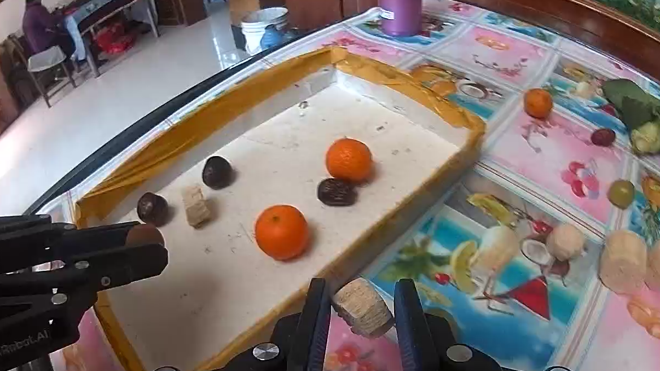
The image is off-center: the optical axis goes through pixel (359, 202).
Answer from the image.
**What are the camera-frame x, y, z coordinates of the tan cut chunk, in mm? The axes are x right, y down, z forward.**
[2, 39, 112]

